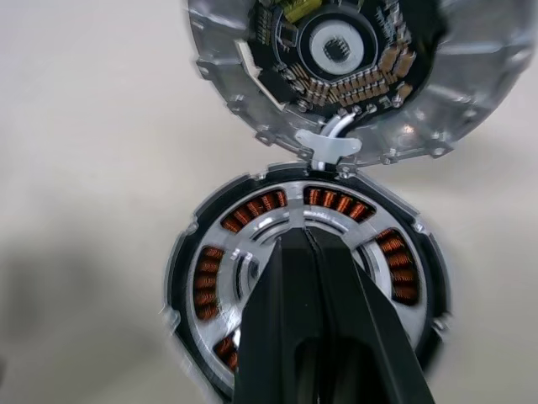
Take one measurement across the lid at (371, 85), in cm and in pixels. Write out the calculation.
Physical span ≈ 9.0 cm
Edge pixels: (214, 85), (512, 85)
Apparent span = 512 − 214 = 298 px
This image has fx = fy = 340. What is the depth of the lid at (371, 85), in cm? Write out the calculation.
Distance = focal length × physical span ÷ apparent span = 340 × 9.0 ÷ 298 = 10.3 cm
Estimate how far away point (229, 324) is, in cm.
11.0
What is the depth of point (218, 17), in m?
0.099
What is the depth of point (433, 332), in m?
0.100
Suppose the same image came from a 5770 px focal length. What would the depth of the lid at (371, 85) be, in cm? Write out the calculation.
Distance = focal length × physical span ÷ apparent span = 5770 × 9.0 ÷ 298 = 174.3 cm
